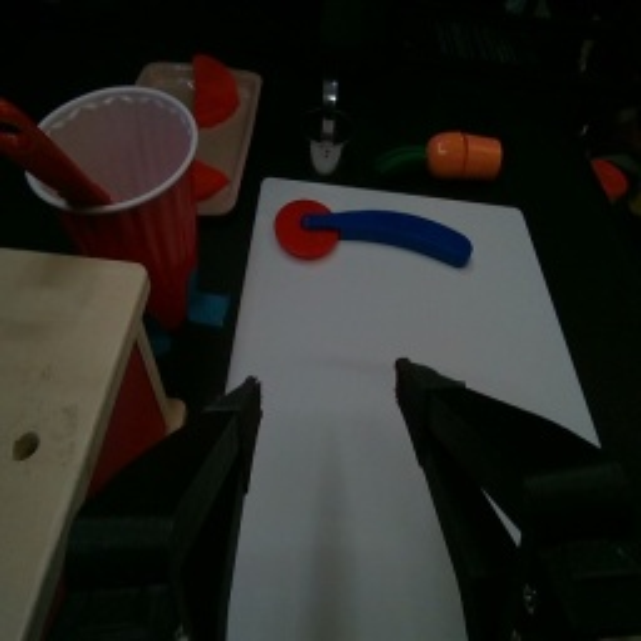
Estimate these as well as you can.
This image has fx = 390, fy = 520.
> nearer the camera? the small stubby bright-orange carrot at (461, 153) or the spot at (351, 564)
Reply in plain English.
Between the small stubby bright-orange carrot at (461, 153) and the spot at (351, 564), the one more in the foreground is the spot at (351, 564).
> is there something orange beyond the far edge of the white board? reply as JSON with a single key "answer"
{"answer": "yes"}
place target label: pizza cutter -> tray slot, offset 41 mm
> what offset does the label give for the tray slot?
The label gives an offset of 41 mm.
> Where along the depth axis is the red disc at (309, 229), counting from the camera (cm)? Reply in plain English.
Looking through the camera, the red disc at (309, 229) is about 34.2 centimetres away.
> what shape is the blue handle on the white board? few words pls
long and slightly curved
> Given 26 centimetres, is the black desk at (564, 279) nearer the camera than that?
No
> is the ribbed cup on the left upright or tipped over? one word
upright
> From where this photo was taken, how far away is the white rectangular board at (376, 329) (cm)? Reply in plain English.
The white rectangular board at (376, 329) lies at roughly 30.3 centimetres from the camera.
